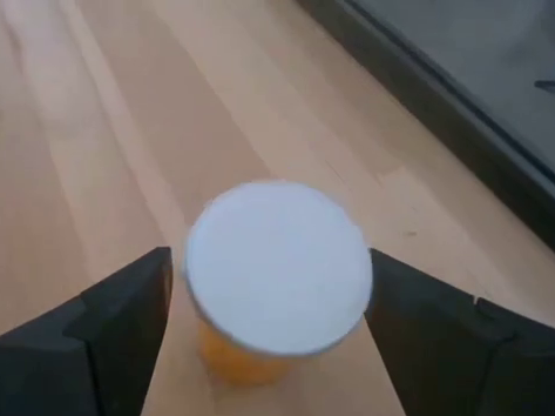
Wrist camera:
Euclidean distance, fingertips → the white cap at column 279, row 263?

0.4 in

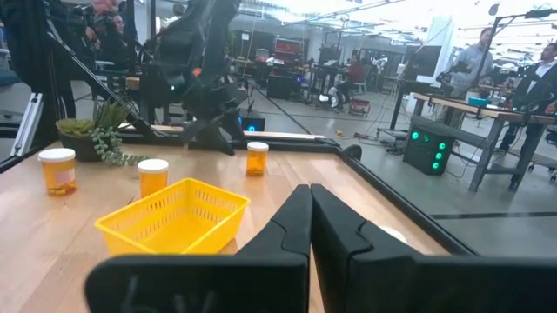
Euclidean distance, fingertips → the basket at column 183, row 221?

13.5 in

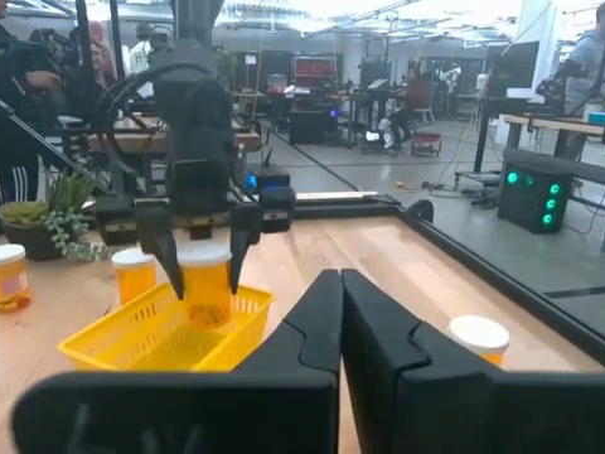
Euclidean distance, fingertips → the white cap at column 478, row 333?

10.7 in

